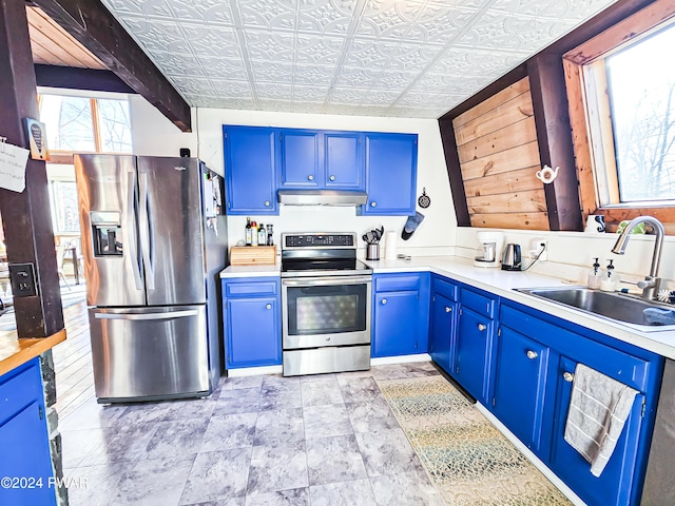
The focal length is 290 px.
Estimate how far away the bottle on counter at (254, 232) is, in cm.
286.3
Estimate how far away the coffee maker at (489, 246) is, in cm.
257.4
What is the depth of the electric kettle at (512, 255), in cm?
237.7
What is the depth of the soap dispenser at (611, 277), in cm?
167.5
